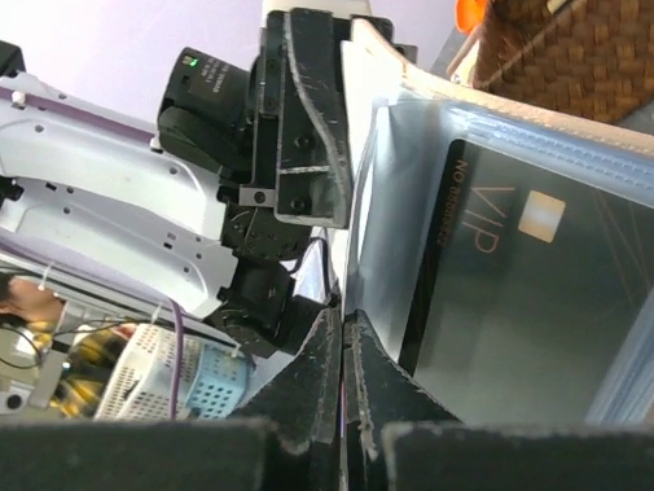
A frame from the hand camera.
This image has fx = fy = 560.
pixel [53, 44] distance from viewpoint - 73 centimeters.
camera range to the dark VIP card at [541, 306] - 14 centimeters.
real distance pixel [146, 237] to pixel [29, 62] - 41 centimeters.
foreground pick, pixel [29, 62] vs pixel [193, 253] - Pixel [193, 253].
